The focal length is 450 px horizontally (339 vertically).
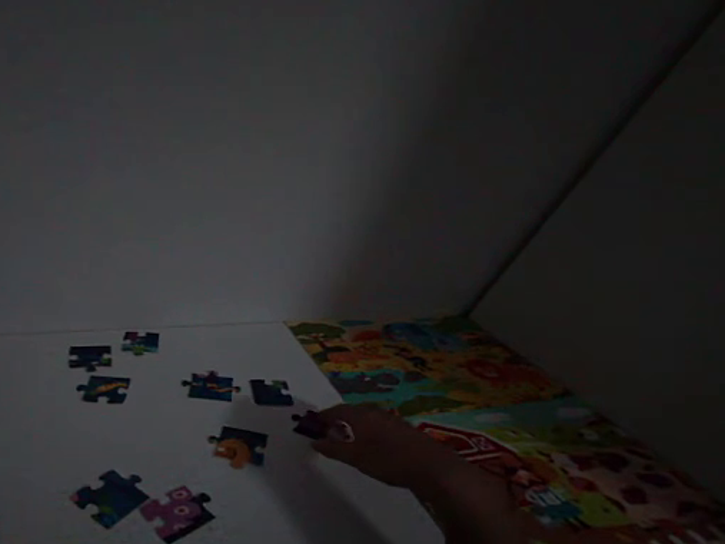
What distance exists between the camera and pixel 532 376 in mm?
678

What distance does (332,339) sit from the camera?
0.621 metres

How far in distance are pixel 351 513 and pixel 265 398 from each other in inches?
6.70

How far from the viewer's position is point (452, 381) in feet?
1.977

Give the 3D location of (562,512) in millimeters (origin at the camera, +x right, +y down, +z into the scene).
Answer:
(181, 295, 438)

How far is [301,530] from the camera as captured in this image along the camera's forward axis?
314 mm

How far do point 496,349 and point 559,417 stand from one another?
0.561 ft

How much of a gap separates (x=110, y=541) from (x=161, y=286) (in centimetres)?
38.4

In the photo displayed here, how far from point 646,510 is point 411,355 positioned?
0.301m

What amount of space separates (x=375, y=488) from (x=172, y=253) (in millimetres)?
418

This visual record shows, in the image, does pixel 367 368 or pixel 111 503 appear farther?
pixel 367 368

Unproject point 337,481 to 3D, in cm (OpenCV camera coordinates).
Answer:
(-1.6, 24.8, 37.6)

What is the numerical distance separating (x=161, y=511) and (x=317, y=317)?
0.421m

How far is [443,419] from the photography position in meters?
0.523

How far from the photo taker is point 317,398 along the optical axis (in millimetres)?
485

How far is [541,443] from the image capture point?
0.533 m

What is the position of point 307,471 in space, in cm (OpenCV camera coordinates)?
(-4.4, 23.9, 37.6)

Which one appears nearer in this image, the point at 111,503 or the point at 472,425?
the point at 111,503

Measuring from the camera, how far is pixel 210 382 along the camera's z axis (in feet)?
1.490

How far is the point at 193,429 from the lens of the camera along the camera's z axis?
0.379m
